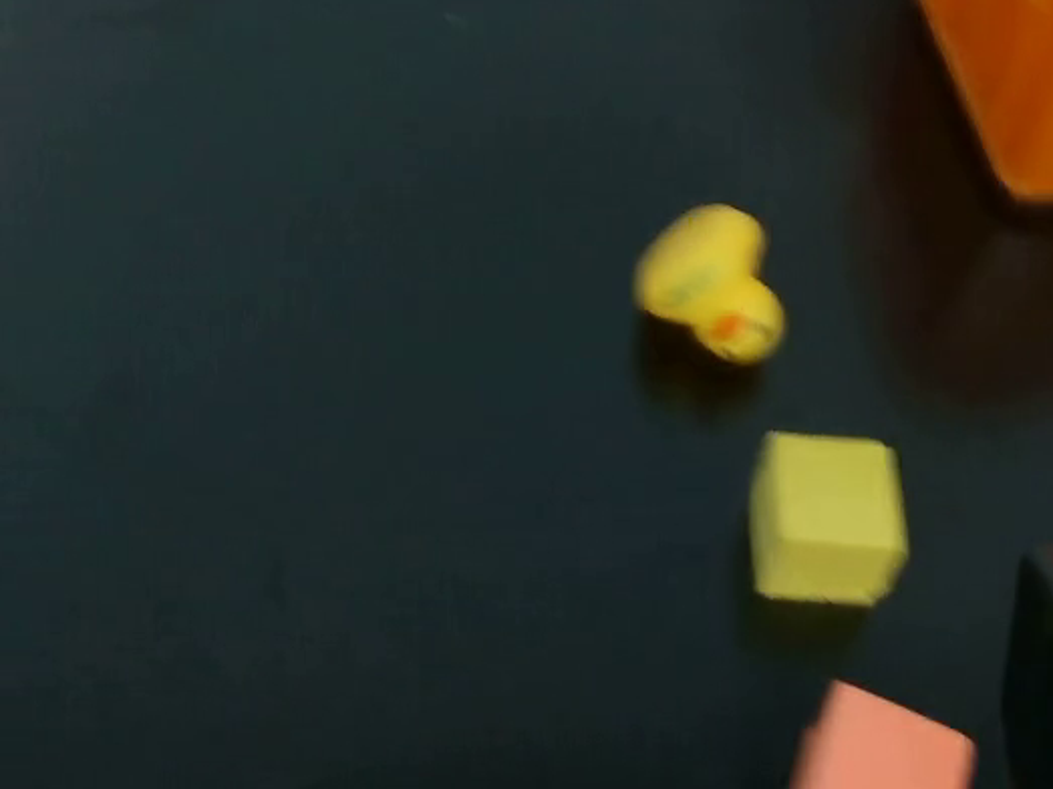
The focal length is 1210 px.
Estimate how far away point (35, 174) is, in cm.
46.5
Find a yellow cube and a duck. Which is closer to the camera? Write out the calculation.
Yellow cube: pixel (826, 520), depth: about 36.2 cm
Duck: pixel (707, 286), depth: about 41.7 cm
Compare the depths: 36.2 < 41.7
Closer: yellow cube
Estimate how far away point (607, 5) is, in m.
0.57
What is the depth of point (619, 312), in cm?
45.2
